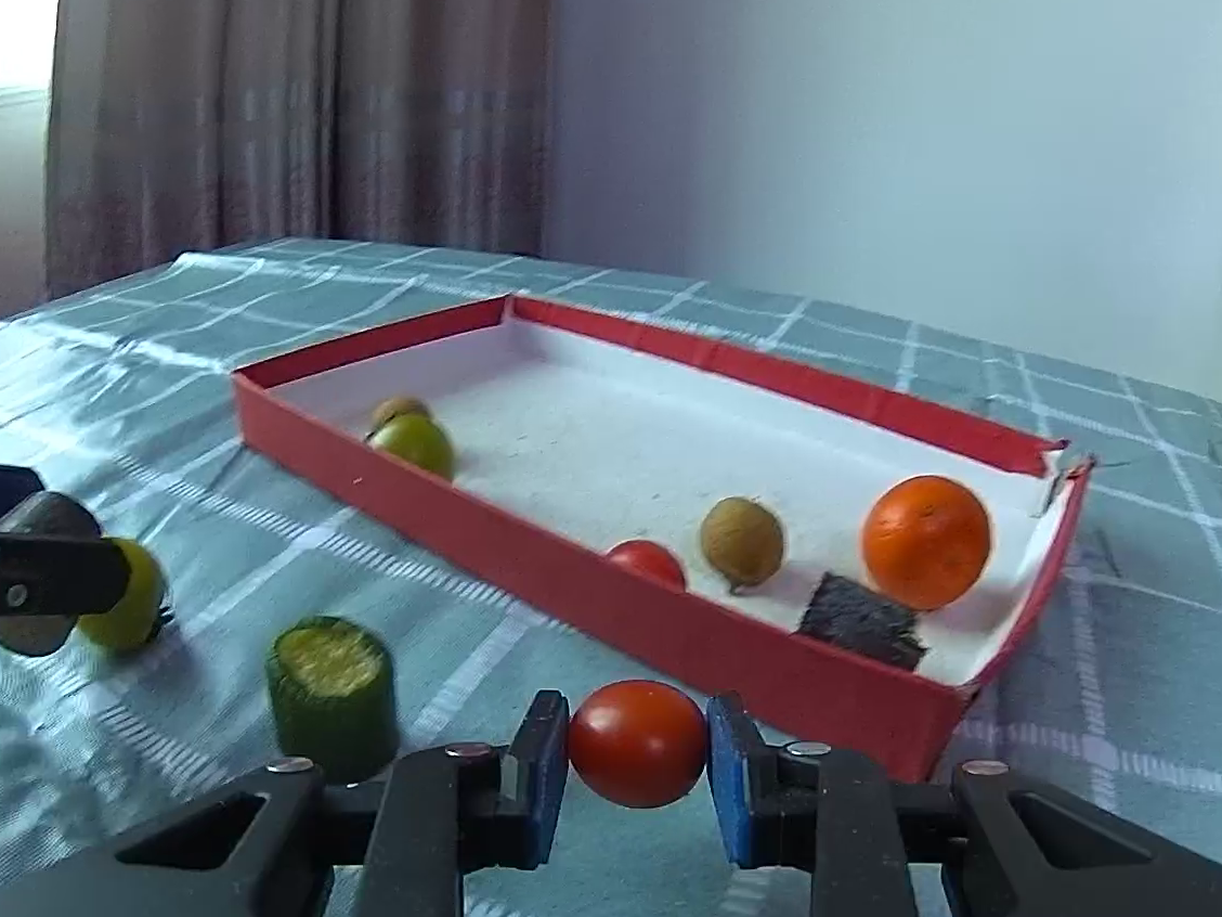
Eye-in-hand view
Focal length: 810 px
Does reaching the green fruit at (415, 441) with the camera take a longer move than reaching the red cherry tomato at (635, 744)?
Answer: yes
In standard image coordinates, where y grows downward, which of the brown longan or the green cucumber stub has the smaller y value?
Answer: the brown longan
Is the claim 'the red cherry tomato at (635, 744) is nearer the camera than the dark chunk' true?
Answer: yes
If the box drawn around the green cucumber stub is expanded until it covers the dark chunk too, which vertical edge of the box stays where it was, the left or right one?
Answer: left
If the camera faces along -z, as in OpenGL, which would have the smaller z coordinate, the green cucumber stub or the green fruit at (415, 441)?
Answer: the green fruit
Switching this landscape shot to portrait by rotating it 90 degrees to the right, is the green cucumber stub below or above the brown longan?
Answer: above
